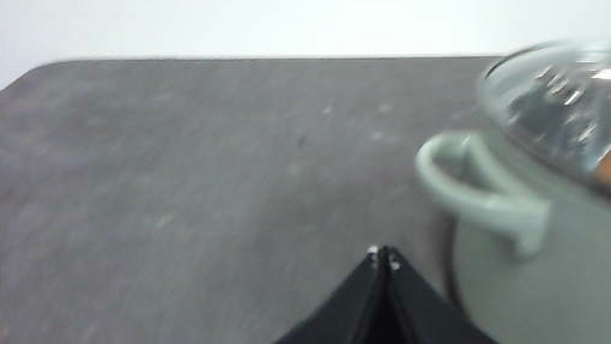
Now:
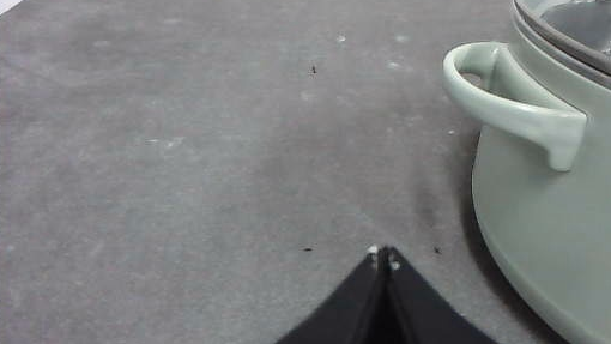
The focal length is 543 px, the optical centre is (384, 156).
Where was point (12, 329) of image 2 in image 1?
out of view
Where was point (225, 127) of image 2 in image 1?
[215, 203]
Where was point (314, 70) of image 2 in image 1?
[301, 143]
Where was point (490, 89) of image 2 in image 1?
[462, 176]
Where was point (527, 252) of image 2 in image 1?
[502, 329]
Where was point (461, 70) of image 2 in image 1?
[435, 161]
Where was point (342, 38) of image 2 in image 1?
[327, 110]
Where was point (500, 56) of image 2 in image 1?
[469, 148]
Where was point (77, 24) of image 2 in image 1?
[71, 101]
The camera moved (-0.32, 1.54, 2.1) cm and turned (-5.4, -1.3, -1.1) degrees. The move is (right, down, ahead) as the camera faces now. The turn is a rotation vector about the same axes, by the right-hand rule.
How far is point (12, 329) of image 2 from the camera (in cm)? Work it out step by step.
Match in image 1: out of view, so can't triangulate
Depth ≈ 25.3 cm
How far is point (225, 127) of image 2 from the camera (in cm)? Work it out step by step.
Match in image 1: (215, 203)
Lens distortion: small
Corrected for the turn = (215, 203) rotated by (5.4, 1.3, 1.1) degrees = (229, 148)
Disparity in y = 148 - 127 = 21 px
Pixels from centre = 148 - 156 = -8 px
Depth = (focal length × move down - pixels from centre × move ahead) / disparity = (543 × 1.54 - (-8) × 2.1) / 21 = (836.22 - (-16.8)) / 21 = 853.02 / 21 = 40.6 cm
